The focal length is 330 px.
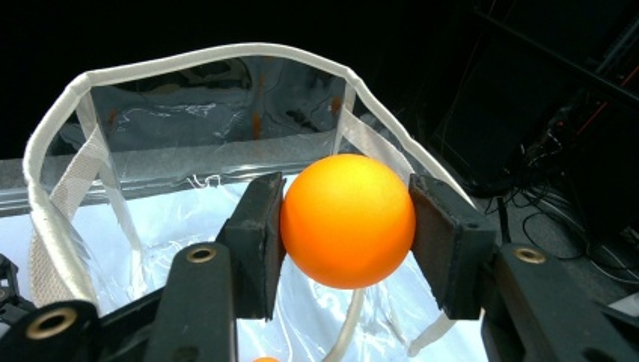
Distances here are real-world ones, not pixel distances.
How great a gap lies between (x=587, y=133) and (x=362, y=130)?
1757mm

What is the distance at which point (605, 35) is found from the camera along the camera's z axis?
1075 millimetres

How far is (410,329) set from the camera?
1.134 ft

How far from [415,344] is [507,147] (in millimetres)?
1361

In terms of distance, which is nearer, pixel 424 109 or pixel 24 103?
pixel 24 103

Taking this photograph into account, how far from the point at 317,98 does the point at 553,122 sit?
1644 mm

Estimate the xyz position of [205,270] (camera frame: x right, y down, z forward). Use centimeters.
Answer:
(-2.2, 1.7, 6.3)

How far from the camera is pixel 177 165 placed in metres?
0.340

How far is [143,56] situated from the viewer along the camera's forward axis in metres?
0.993

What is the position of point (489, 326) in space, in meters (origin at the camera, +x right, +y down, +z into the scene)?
(0.036, 0.031, 0.068)

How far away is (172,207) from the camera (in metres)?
0.398

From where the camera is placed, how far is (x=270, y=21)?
110.0 centimetres

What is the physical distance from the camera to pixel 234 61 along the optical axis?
29.2 cm

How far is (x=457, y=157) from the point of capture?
5.071 ft

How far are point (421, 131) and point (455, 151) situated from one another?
0.202m

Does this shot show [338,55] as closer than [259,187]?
No

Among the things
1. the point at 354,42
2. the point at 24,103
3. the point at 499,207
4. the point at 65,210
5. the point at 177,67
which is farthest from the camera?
the point at 499,207

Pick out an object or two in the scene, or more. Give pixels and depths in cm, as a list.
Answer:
- bag (210,58): 26.4 cm
- ball (347,220): 8.4 cm
